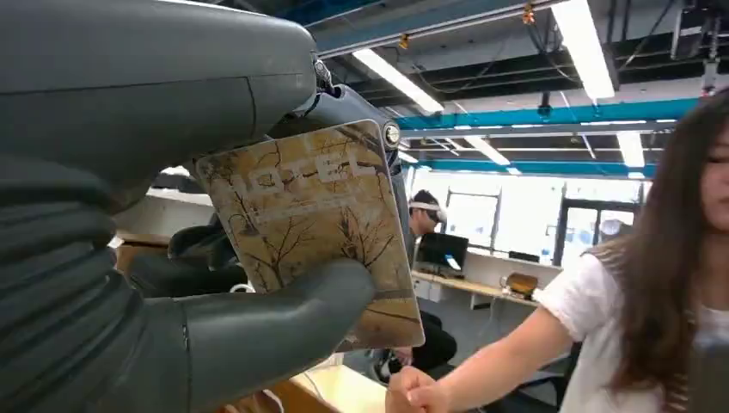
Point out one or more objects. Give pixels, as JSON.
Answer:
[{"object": "brown card", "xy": [318, 214]}]

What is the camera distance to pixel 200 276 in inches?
25.55

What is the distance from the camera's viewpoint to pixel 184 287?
0.63 meters
